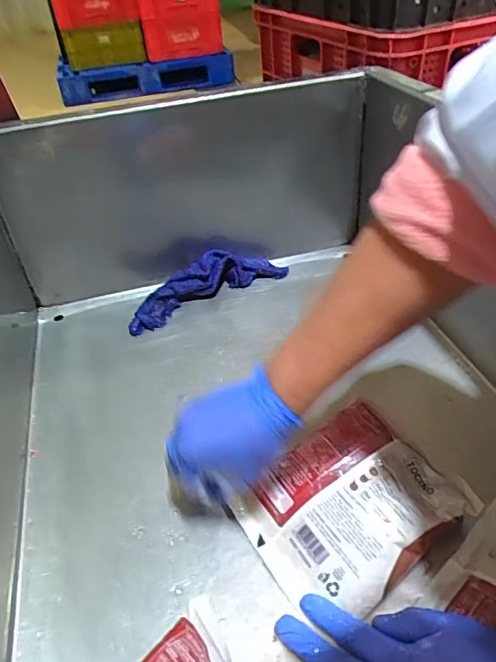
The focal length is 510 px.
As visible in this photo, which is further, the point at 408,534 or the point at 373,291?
the point at 408,534

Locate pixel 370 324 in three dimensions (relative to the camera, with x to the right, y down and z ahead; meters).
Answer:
(0.078, -0.004, 0.322)

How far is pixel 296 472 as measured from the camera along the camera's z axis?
1.404 feet

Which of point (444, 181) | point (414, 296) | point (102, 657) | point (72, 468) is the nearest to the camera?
point (444, 181)

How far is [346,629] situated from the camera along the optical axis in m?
0.349

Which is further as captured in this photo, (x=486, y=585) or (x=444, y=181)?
(x=486, y=585)

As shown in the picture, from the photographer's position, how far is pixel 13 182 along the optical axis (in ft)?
1.910

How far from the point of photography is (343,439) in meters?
0.439

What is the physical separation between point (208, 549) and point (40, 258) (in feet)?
1.433

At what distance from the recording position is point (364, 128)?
25.25 inches

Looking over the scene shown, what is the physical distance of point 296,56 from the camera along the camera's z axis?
0.989 meters

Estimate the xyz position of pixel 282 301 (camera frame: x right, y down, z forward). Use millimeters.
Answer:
(46, -39, 664)

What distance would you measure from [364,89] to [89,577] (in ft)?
1.910

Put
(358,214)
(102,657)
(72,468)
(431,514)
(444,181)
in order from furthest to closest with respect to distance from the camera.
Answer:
(358,214)
(72,468)
(431,514)
(102,657)
(444,181)

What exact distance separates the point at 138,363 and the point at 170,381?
5.0 cm

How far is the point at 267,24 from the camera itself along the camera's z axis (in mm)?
1026

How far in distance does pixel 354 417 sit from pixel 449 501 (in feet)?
0.329

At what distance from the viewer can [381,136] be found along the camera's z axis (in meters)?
0.653

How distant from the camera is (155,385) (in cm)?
55.6

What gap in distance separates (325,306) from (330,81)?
1.251 feet

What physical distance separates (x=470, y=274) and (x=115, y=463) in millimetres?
354

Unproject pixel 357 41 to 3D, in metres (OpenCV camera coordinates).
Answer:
(0.176, -0.464, 0.811)

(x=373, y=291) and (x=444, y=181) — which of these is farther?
(x=373, y=291)
